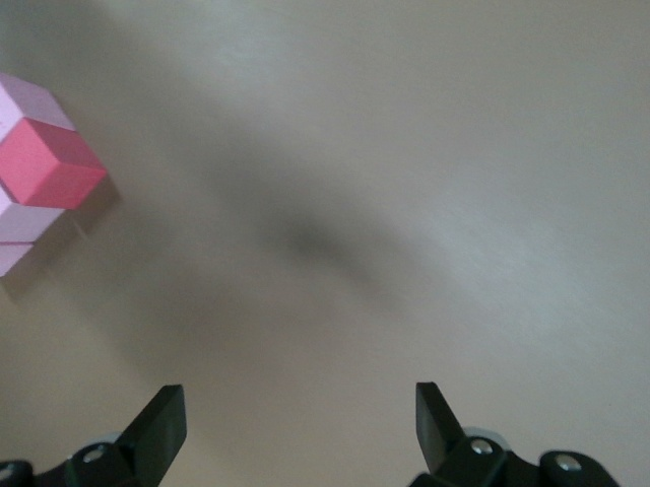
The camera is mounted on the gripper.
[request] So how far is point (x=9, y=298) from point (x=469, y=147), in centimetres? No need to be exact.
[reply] 52 cm.
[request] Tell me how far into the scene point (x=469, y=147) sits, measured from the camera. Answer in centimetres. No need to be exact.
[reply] 34 cm.
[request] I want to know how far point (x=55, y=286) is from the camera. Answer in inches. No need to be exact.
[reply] 17 in.
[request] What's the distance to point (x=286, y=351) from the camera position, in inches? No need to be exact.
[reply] 15 in.
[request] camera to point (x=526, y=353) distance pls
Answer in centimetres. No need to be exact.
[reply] 33 cm.
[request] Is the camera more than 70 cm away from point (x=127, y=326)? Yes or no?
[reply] No.
